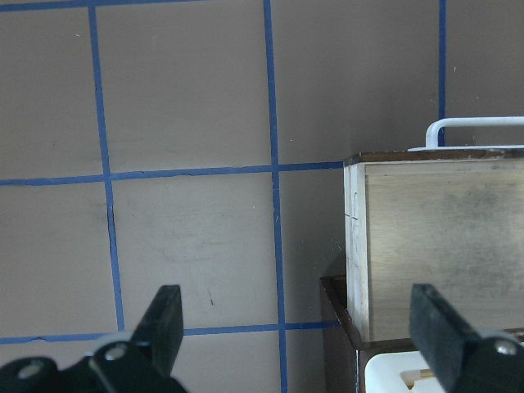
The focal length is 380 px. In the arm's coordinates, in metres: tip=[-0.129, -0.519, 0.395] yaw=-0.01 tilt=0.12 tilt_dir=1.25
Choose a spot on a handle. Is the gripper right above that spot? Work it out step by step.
Handle: pixel (508, 122)
Going straight down, the gripper lands at: (273, 196)
Offset right in the picture ≈ 0.242 m
Offset up in the picture ≈ 0.088 m
Picture right, in the arm's axes = (cos(yaw), sin(yaw)) = (cos(-0.01), sin(-0.01)) = (1.000, -0.010)
Picture up, in the arm's axes = (-sin(yaw), cos(yaw)) = (0.010, 1.000)
Move = offset right × picture right + offset up × picture up = 0.242 × (1.000, -0.010) + 0.088 × (0.010, 1.000) = (0.243, 0.086) m
Goal = tip + move = (-0.129, -0.519) + (0.243, 0.086) = (0.114, -0.433) m
Length of the move = √(0.243² + 0.086²) = 0.258 m
Lined up (within 0.02 m)? 0.258 ≥ 0.02, so no
